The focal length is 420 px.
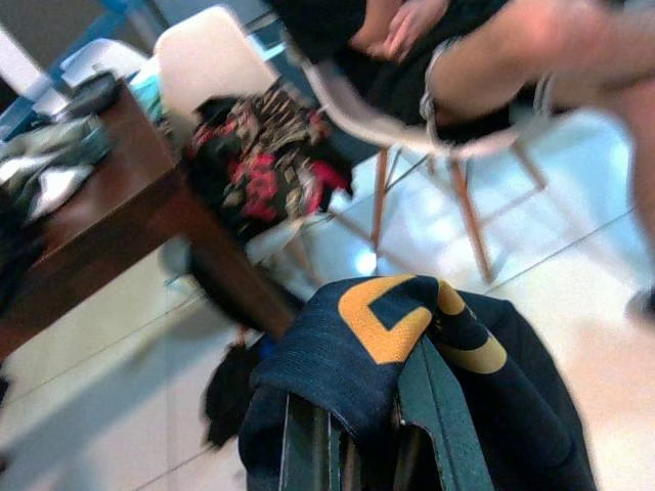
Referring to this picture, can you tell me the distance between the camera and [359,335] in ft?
0.242

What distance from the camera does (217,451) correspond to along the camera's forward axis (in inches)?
37.95

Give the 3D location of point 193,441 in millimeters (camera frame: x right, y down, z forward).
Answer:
(-320, 487, 1012)

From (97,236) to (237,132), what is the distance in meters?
0.467

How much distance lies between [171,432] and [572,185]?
1.190m

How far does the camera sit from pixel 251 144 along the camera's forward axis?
85.2cm

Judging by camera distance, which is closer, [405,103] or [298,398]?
[298,398]

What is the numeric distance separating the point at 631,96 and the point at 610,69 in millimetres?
71

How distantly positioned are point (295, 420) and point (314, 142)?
2.681 feet

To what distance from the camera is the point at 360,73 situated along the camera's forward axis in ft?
2.831

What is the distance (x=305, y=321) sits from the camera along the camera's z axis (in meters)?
0.079

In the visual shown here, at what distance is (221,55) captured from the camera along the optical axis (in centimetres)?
89.6

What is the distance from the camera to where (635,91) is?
55.8 cm

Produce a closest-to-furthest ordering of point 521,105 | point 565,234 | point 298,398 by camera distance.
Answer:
point 298,398 < point 521,105 < point 565,234

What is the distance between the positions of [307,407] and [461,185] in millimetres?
873

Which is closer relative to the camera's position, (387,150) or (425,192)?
(387,150)

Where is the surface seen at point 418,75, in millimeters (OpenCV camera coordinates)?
(168, -303, 761)

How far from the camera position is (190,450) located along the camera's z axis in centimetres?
99.6

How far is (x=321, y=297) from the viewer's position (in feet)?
0.273

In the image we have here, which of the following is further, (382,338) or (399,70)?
(399,70)

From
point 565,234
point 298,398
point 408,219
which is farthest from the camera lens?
point 408,219

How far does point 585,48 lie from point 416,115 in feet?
1.076

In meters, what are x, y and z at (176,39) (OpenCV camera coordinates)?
(-0.325, -0.439, 0.908)
